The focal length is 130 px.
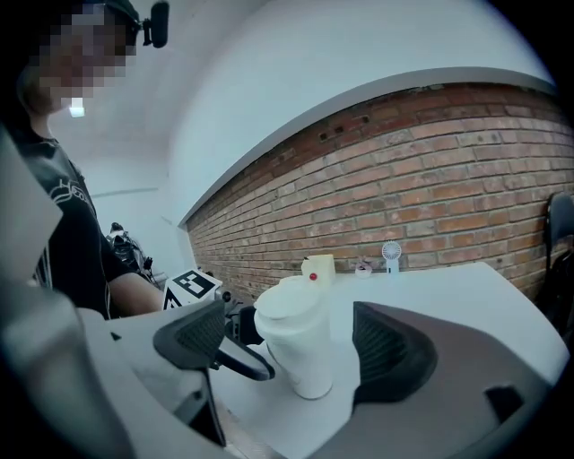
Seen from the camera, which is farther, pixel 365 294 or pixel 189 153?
pixel 189 153

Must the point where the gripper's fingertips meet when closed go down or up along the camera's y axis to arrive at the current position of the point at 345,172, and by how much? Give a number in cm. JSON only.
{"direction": "up", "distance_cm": 29.8}

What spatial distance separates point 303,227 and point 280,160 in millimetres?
378

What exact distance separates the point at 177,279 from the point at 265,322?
0.142m

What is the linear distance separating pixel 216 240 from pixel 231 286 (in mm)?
490

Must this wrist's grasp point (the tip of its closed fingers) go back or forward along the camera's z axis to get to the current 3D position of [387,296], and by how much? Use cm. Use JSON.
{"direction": "forward", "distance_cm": 22.1}

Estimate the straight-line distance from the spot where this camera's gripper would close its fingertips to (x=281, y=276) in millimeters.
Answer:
737

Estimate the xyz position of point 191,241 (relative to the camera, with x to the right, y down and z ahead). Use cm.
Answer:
(-149.1, 13.4, 184.4)

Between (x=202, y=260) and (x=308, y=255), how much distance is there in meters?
1.661

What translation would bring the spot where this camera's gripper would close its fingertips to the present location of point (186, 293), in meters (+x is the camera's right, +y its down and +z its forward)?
(-0.124, 0.026, 0.038)

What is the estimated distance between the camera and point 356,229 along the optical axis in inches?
20.17

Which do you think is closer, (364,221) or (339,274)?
(364,221)

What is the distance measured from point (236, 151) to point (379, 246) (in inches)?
32.72

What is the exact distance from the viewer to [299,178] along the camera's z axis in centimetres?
62.3

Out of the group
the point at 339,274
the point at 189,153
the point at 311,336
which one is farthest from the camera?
the point at 189,153

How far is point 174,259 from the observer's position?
1670mm

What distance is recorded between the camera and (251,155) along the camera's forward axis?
2.104ft

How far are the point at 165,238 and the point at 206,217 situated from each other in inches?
40.49

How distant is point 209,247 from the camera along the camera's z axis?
1.417 m

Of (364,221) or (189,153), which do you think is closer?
(364,221)

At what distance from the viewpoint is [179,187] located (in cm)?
133.9

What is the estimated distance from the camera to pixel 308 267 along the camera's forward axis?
53.6 cm

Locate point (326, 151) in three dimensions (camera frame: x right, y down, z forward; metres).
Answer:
(0.168, -0.351, 0.521)

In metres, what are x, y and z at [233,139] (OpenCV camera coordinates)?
(-0.301, -0.526, 0.639)

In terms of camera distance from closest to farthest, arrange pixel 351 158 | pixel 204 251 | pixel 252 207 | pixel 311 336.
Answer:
pixel 311 336 → pixel 351 158 → pixel 252 207 → pixel 204 251

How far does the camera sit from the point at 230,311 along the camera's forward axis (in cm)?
18.9

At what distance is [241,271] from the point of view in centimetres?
108.1
